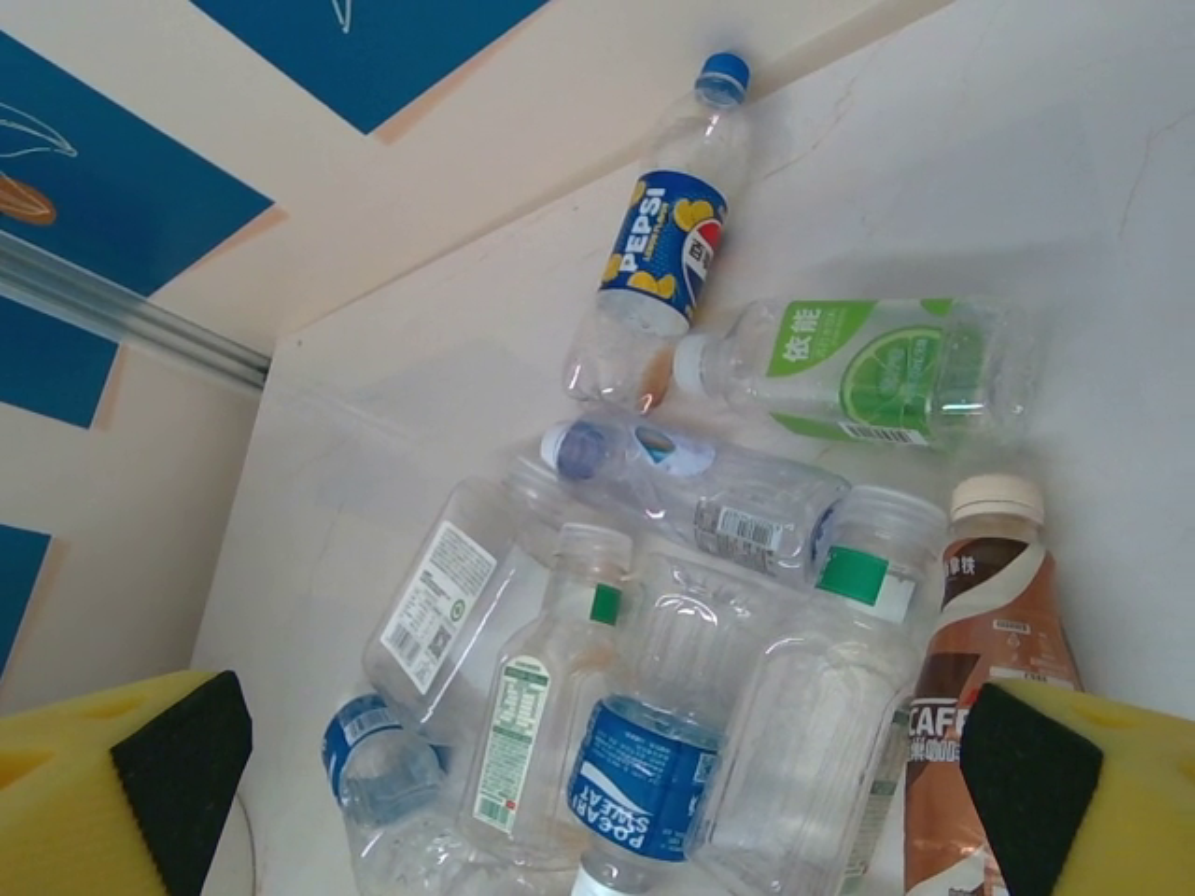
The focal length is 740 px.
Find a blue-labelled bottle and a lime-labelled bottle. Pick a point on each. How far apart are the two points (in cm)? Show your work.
Blue-labelled bottle: at (699, 159), depth ≈ 41.8 cm
Lime-labelled bottle: at (899, 372), depth ≈ 29.1 cm
Gap in the image plane ≈ 14.8 cm
Depth gap = 41.8 − 29.1 = 12.7 cm
Total distance = √(gap in the image plane² + depth gap²) = √(14.8² + 12.7²) = 19.5 cm
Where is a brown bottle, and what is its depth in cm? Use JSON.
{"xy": [998, 630], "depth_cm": 24.9}
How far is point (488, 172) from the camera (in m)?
0.56
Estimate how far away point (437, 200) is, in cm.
59.6
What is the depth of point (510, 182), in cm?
57.1
